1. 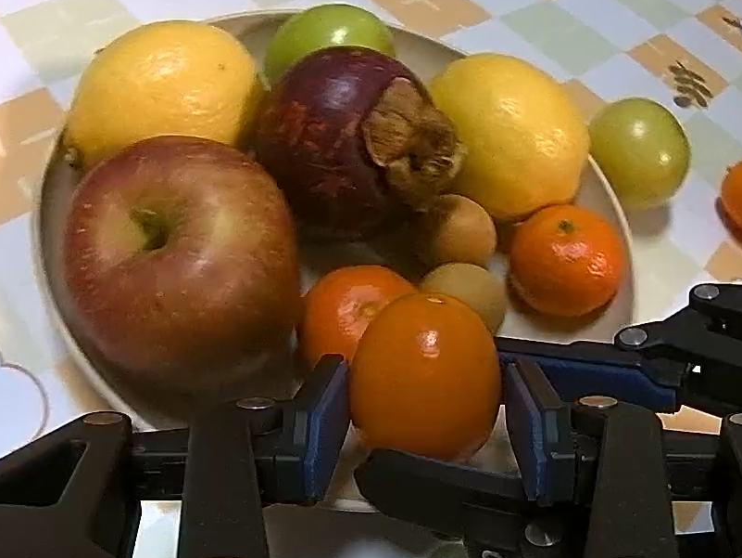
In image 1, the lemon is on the right.
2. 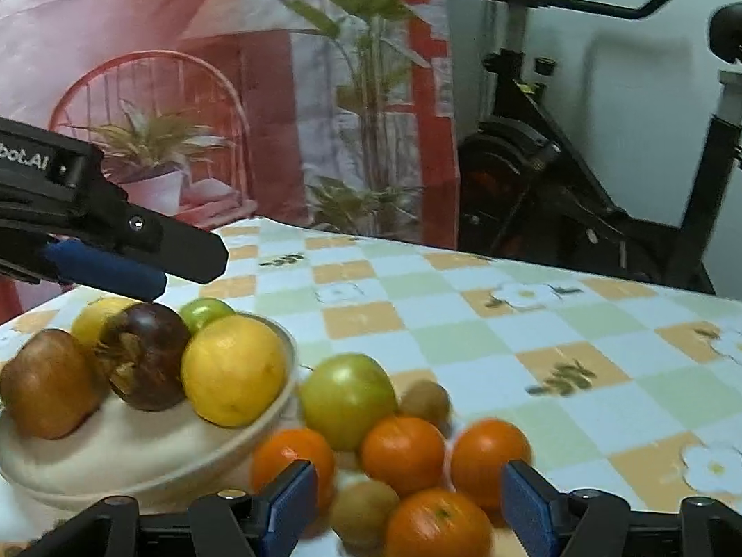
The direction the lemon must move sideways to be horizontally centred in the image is right.
